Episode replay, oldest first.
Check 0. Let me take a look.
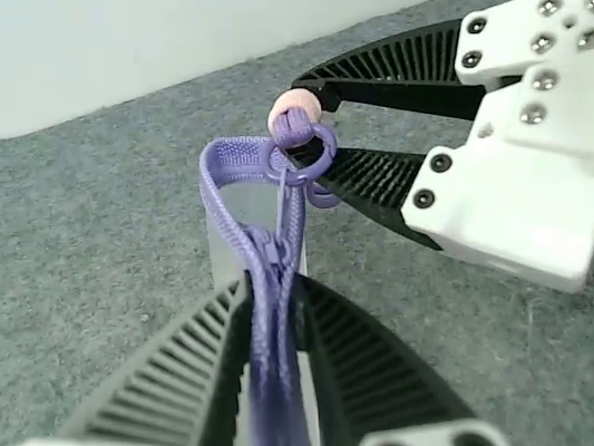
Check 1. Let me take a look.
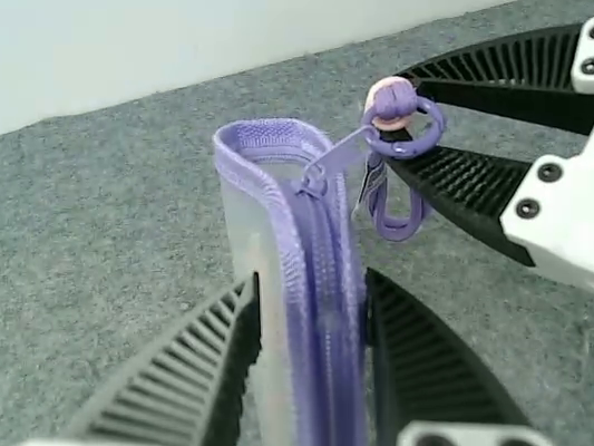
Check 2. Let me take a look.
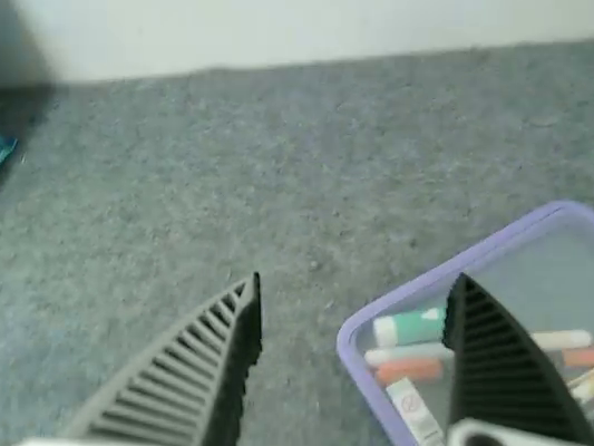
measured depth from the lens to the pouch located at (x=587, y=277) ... 0.354 metres
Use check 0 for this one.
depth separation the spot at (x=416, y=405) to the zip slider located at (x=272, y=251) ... 0.051 metres
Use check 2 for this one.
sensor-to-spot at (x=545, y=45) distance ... 0.515 metres
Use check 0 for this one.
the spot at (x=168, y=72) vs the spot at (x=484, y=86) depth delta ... 0.376 metres
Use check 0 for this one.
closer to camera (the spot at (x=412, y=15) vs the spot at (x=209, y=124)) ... The spot at (x=209, y=124)
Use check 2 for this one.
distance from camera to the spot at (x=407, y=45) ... 0.520 metres
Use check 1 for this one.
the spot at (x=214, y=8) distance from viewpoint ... 0.477 metres
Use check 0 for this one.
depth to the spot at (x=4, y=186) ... 0.459 metres
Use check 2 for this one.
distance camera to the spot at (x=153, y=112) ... 0.500 metres
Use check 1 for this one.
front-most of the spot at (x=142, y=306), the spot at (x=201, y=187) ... The spot at (x=142, y=306)
